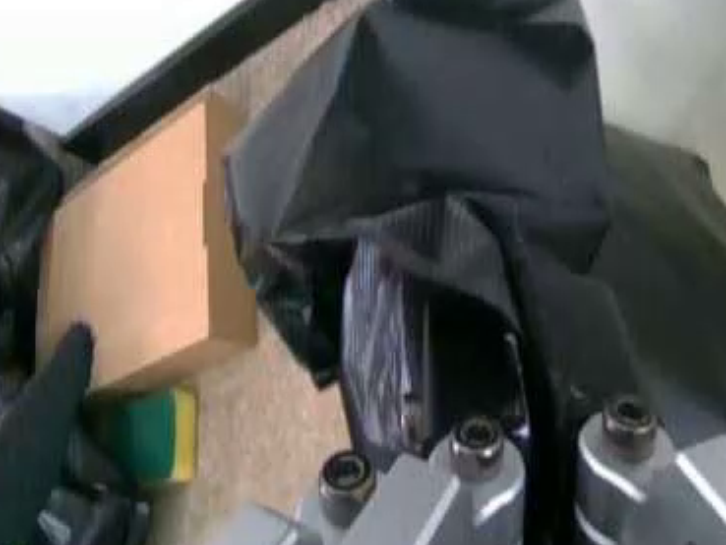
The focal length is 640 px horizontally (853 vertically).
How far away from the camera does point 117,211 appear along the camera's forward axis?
70.7 centimetres

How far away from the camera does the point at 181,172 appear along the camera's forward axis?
652 millimetres

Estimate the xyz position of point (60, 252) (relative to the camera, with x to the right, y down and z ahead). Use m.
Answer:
(-0.335, -0.016, 0.757)

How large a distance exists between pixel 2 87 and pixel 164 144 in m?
0.215

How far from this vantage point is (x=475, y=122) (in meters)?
0.123

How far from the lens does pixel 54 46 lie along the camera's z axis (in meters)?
0.697

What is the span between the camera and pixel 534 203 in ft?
0.384

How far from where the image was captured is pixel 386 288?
118 millimetres

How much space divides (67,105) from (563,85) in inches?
30.24

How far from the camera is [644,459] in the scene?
8.3cm

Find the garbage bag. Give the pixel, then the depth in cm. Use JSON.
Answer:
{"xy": [445, 119], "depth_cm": 12.4}

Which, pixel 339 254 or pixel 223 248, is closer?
pixel 339 254

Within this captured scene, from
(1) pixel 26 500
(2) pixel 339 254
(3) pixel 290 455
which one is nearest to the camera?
(2) pixel 339 254

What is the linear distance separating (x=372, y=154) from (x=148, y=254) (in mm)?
576

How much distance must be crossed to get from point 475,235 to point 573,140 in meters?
0.028

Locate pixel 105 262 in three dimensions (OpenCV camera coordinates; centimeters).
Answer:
(-26.6, -0.8, 70.2)

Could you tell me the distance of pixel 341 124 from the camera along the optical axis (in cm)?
12.9

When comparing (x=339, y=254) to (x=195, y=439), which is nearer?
(x=339, y=254)
